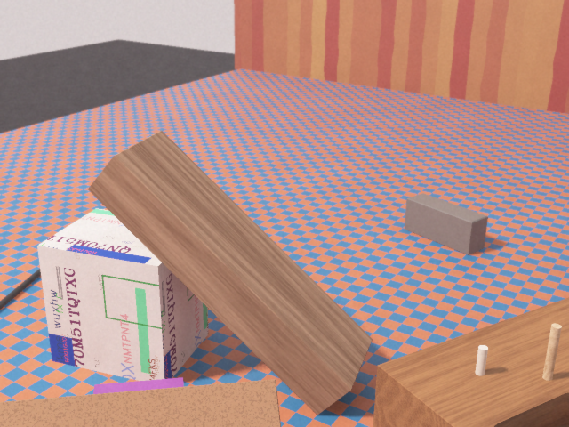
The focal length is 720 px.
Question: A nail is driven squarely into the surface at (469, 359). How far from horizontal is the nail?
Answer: 90°.

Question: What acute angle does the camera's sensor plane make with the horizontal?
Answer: 68°.

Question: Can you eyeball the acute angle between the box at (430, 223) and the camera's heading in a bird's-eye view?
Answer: 40°.

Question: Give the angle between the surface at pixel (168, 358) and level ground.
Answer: 90°.

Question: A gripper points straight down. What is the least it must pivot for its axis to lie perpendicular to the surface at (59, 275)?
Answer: 90°.

